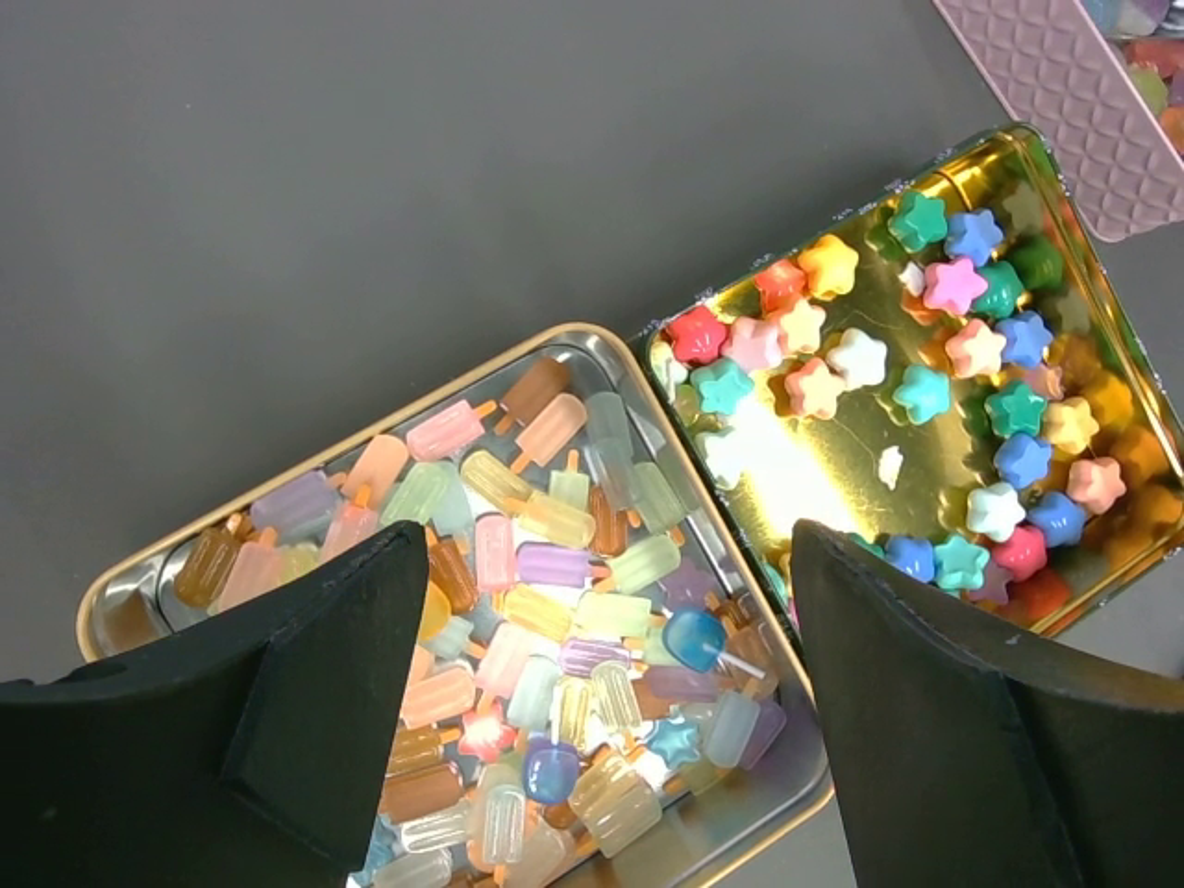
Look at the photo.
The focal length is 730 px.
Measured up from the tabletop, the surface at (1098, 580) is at 2.8 centimetres.
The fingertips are 12.7 centimetres off the tabletop.
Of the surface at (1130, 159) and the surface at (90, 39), the surface at (90, 39) is lower.
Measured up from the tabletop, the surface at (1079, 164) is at 1.6 centimetres.
